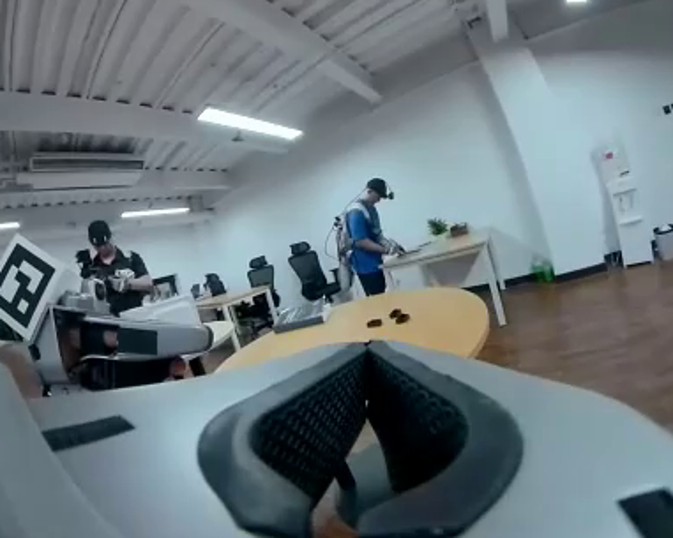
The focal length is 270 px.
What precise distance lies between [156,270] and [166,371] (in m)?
5.763

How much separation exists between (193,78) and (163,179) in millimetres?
2409

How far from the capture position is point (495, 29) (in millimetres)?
1638

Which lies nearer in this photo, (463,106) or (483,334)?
(483,334)

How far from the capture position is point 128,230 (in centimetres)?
448.2

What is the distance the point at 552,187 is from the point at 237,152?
4.600 metres

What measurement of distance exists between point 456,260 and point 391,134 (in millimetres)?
1774

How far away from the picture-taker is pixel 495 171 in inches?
98.07

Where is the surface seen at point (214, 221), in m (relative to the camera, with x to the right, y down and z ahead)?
(-2.661, -0.957, 5.564)

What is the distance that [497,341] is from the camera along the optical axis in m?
1.871

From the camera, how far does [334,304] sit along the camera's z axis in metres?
4.180

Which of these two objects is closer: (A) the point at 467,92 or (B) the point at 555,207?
(B) the point at 555,207

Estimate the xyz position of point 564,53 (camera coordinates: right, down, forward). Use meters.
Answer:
(2.415, -2.192, 1.628)

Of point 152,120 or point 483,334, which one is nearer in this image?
point 483,334

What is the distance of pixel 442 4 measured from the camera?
162.5 cm

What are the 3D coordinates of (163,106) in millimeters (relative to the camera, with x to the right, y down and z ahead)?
(-1963, -1664, 2348)

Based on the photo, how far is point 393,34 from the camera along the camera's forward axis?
6.677 ft

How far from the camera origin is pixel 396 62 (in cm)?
258.3

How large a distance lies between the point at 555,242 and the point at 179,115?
430.9 cm

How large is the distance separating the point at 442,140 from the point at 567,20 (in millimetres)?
2061

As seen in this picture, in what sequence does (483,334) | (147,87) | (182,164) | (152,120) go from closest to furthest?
(483,334) < (147,87) < (152,120) < (182,164)

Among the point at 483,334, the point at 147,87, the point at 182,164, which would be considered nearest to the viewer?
the point at 483,334

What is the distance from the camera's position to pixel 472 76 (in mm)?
2262
